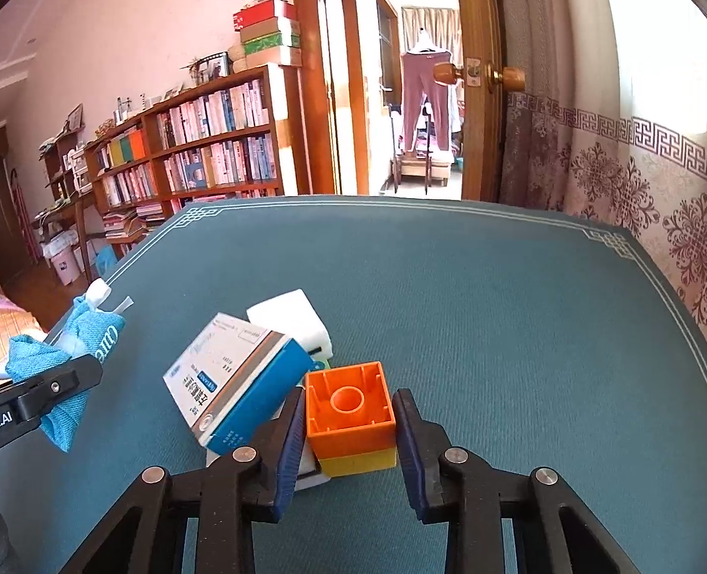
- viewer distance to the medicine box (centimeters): 12.0
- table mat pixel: (x=523, y=326)
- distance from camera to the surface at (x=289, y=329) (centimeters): 19.3
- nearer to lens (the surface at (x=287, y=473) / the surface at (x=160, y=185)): surface at (x=287, y=473)
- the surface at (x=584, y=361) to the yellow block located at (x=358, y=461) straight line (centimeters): 18.9
